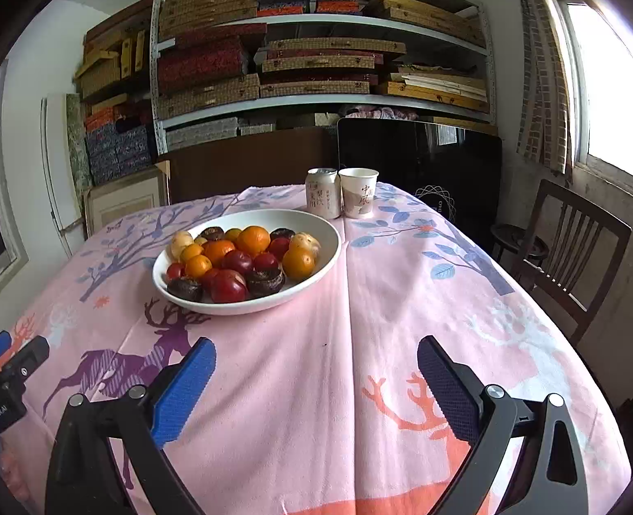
Work out whether the white bowl at (324, 235) or the drink can at (323, 193) is the more distant one.

drink can

distance from camera to the point at (514, 335)? Report lengths in millimetres.

190

Determine the distance from the paper cup at (359, 192) to the drink can at (323, 193). Report lengths in millimetres.

63

Tell me how far into the scene the paper cup at (359, 192) sits, measured from the camera. Report lengths in millimetres.

430

